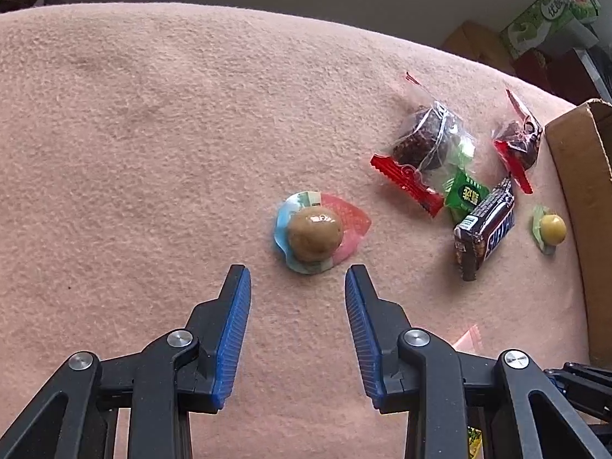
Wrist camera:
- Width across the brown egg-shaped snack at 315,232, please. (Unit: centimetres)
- about 2.7 centimetres
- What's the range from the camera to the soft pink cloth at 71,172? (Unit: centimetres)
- about 14.1 centimetres
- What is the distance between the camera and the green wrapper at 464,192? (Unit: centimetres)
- about 19.7 centimetres
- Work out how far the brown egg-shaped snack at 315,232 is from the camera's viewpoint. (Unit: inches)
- about 6.1 inches
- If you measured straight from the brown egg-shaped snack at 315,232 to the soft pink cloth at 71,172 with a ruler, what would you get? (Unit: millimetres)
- about 125 millimetres
